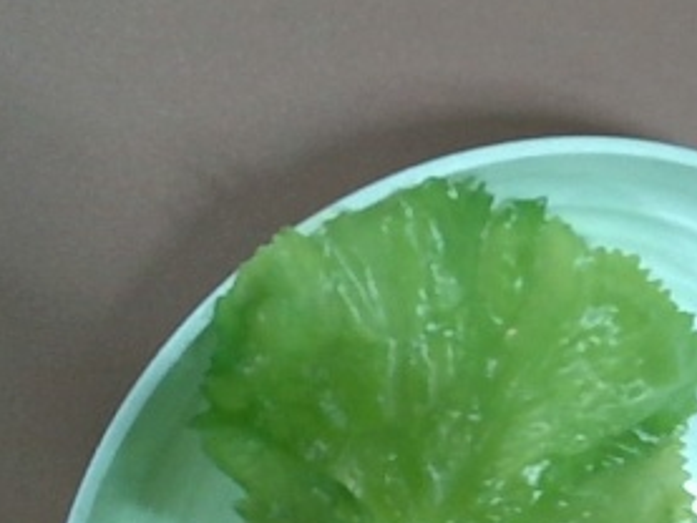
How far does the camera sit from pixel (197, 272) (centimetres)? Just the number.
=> 19.8
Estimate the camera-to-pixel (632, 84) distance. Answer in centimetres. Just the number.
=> 20.3
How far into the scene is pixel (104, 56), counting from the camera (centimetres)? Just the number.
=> 19.1
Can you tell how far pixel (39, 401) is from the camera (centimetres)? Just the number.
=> 19.7
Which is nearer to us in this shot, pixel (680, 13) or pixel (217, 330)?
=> pixel (217, 330)
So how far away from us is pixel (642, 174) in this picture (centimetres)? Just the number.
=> 17.9
